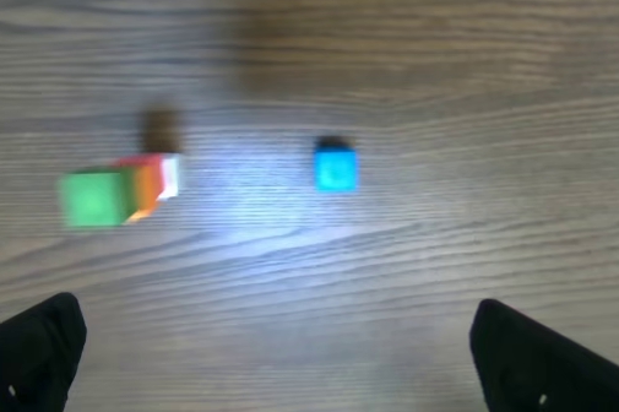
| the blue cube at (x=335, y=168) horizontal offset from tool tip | right: 27 mm |
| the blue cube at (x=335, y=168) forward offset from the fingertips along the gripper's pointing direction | 165 mm |
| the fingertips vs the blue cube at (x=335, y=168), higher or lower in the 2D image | lower |
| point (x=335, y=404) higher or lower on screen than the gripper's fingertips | lower |
